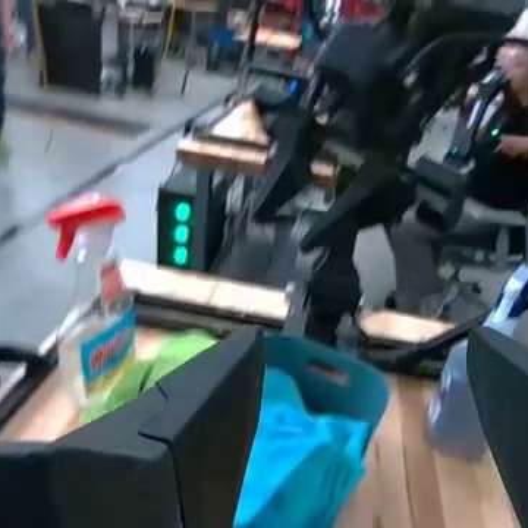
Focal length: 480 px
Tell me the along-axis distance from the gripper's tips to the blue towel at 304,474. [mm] 264 millimetres
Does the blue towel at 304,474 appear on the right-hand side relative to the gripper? No
